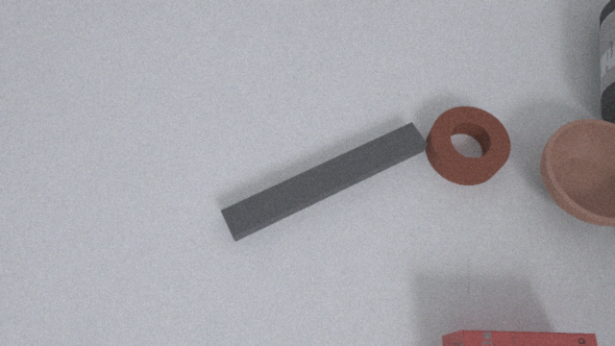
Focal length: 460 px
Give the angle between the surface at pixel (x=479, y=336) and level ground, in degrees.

1

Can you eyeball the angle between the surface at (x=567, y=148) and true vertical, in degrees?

44

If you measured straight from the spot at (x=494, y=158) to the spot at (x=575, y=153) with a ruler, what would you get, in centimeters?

7.4

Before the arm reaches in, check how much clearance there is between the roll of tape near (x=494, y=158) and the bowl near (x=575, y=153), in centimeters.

2.2

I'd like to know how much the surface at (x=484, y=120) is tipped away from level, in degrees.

0

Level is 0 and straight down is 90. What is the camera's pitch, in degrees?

66

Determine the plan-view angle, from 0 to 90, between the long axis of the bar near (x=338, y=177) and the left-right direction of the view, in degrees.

27

